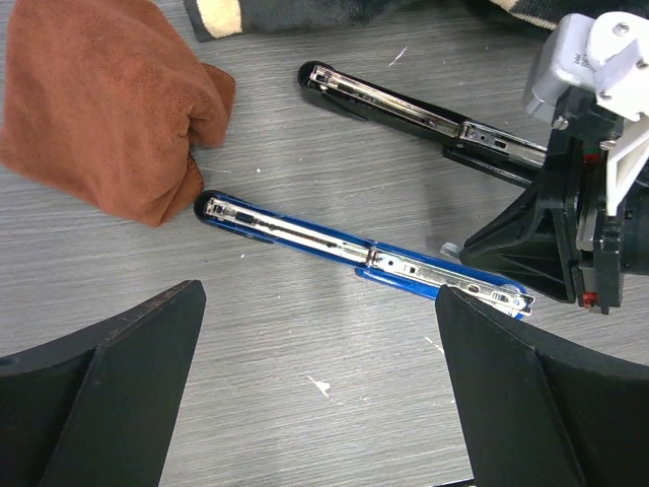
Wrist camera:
I'm trying to figure out if pixel (111,67) or pixel (618,374) is closer to the camera. Which? In the depth comparison of pixel (111,67) and pixel (618,374), the closer one is pixel (618,374).
What distance is pixel (326,213) from the camera at? [centimetres] The distance between the lens and pixel (326,213) is 33.8 cm.
How far from the camera would you say pixel (88,440) is? [centimetres] Relative to the camera, pixel (88,440) sits at a depth of 7.7 cm.
Find which of pixel (569,92) and pixel (513,235) lies farther from the camera. Of pixel (569,92) and pixel (513,235), the more distant from the viewpoint is pixel (513,235).
Work out how far pixel (576,279) is from the camera's viewpoint. [centimetres] Pixel (576,279) appears at a camera distance of 22.1 cm.
